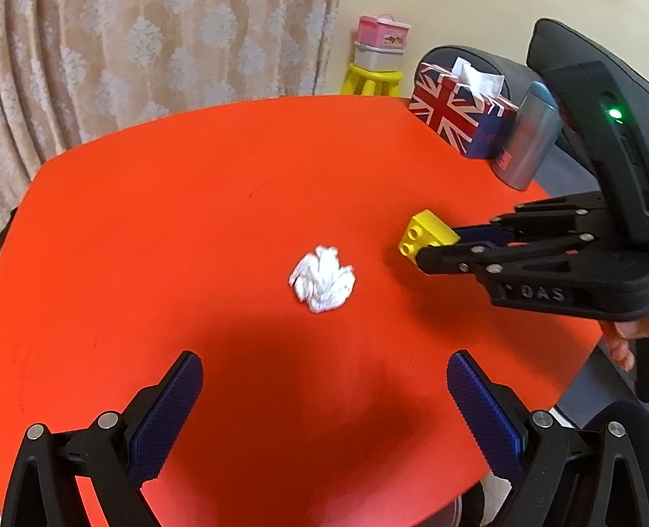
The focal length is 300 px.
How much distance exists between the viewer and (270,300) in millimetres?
211

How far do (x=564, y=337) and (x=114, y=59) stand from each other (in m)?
1.24

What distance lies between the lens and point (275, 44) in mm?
963

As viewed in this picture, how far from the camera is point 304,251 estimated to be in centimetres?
24.3

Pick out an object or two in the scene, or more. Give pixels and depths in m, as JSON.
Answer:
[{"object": "red table", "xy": [174, 214], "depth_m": 0.252}]

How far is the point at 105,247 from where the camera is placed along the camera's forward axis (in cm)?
21.8

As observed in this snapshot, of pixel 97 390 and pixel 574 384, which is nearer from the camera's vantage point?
pixel 97 390

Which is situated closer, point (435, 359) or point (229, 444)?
point (229, 444)

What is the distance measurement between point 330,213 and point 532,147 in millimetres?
302

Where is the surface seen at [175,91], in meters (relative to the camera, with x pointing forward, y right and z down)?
(0.892, -0.550, -0.640)

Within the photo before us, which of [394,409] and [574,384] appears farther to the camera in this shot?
[574,384]

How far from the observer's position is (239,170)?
302 mm

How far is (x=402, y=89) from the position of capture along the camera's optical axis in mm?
1423

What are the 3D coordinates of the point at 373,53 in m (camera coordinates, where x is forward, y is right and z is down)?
(1.180, 0.232, -1.000)

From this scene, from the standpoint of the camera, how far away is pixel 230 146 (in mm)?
332

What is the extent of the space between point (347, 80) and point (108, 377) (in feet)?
5.42

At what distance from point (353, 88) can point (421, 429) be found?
162.1cm

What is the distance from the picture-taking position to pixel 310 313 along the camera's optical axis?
0.21 meters
